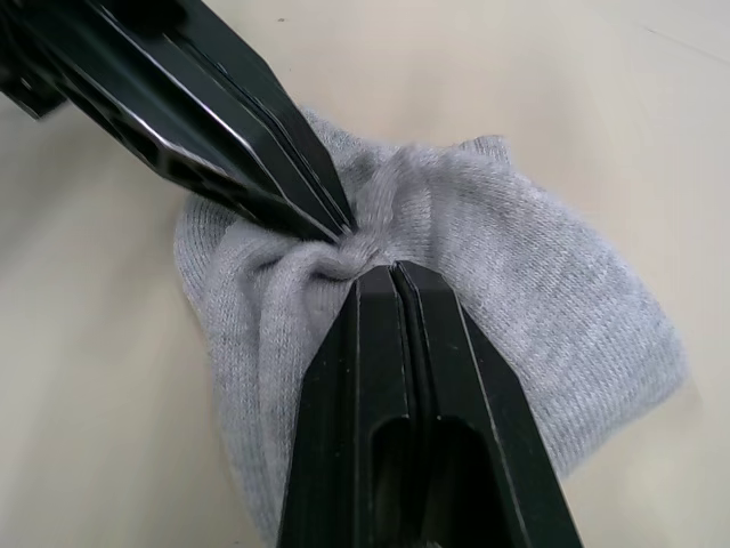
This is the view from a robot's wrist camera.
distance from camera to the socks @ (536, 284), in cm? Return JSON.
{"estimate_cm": 8.6}
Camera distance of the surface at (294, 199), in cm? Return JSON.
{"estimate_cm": 9.3}
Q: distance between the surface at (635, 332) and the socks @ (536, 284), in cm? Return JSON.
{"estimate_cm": 1.9}
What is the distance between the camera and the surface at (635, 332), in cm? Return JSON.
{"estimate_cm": 7.6}
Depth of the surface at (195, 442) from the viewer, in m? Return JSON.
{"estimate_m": 0.082}
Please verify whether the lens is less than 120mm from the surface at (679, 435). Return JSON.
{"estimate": true}
